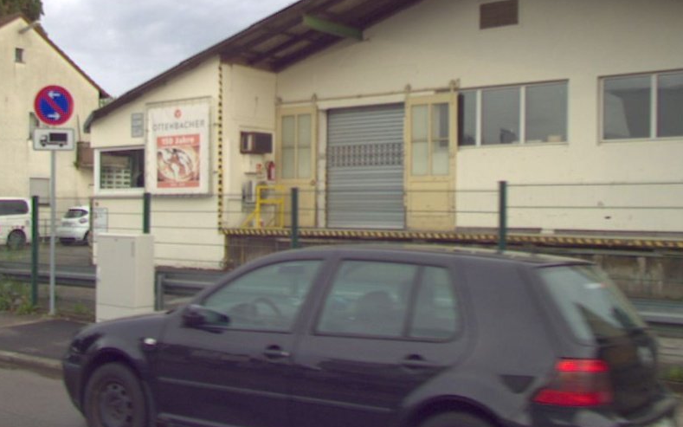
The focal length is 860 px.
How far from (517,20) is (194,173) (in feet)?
26.1

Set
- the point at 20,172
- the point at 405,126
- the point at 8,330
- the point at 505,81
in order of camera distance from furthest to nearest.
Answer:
the point at 20,172 → the point at 405,126 → the point at 505,81 → the point at 8,330

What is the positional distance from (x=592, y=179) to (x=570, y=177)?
1.42ft

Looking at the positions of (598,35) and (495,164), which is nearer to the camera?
(598,35)

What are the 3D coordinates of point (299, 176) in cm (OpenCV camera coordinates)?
(-107, -89, 2138)

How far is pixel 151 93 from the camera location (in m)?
21.4

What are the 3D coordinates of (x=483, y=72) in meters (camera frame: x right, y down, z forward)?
(2.94, -2.91, 18.67)

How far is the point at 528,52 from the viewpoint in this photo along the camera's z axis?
18146 mm

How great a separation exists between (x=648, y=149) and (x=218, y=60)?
947cm

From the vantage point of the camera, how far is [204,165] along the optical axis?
2021cm

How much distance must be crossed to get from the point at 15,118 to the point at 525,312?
1338 inches

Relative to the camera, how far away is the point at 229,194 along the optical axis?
2033 centimetres

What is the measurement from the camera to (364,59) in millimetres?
20346

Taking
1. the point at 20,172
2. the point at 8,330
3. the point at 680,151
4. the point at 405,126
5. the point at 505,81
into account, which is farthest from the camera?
the point at 20,172

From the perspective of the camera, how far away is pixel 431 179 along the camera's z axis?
19.3 meters

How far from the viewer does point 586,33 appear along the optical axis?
17.5 metres

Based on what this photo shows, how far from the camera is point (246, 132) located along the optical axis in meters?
20.9

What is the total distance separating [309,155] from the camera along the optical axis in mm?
21242

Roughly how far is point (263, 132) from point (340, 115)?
198 centimetres

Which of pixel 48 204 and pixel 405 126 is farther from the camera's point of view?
pixel 48 204

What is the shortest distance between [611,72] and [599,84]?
0.33 metres

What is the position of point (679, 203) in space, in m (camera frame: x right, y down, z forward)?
(6.09, -0.20, 16.56)

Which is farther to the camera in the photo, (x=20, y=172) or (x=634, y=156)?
(x=20, y=172)
